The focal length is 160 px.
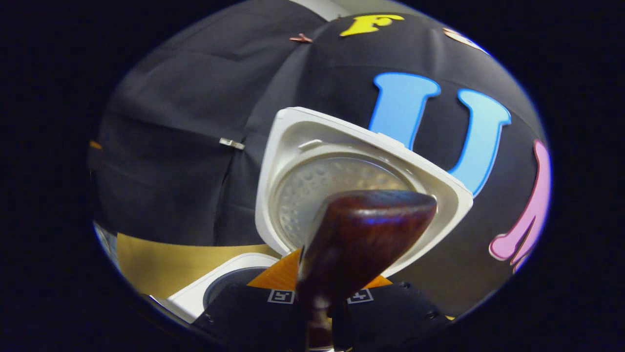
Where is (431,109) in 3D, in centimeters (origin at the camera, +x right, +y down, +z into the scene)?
(23.2, -16.0, 21.1)

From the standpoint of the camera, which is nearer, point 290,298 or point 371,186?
point 290,298

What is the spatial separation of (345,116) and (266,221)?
0.358m

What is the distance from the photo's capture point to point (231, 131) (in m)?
0.643

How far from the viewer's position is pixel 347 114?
384 mm

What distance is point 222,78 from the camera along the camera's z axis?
46.4 cm

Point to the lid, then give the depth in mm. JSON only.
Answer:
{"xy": [342, 166], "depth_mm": 145}

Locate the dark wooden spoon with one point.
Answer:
(366, 234)

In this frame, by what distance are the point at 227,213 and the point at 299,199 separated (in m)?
0.757

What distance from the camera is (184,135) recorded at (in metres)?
0.474

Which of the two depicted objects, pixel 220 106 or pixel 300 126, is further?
pixel 220 106

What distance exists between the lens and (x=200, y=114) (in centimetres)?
49.0

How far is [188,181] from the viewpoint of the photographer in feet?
1.869

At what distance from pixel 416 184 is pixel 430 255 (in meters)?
0.275

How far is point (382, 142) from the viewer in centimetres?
11.8

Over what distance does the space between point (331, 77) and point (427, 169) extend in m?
0.504

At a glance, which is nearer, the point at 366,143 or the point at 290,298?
the point at 290,298

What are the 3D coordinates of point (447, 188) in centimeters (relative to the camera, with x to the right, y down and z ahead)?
(12.6, 0.8, 10.7)

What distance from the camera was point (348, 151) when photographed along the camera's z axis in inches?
5.27
